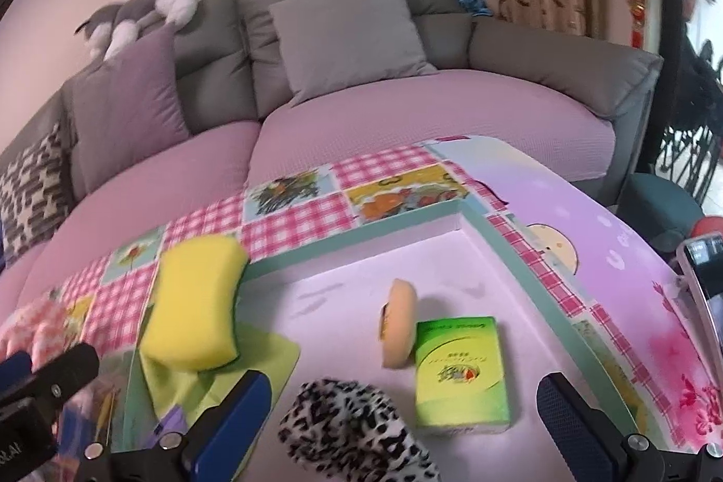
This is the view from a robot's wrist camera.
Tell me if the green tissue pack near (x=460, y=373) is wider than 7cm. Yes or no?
no
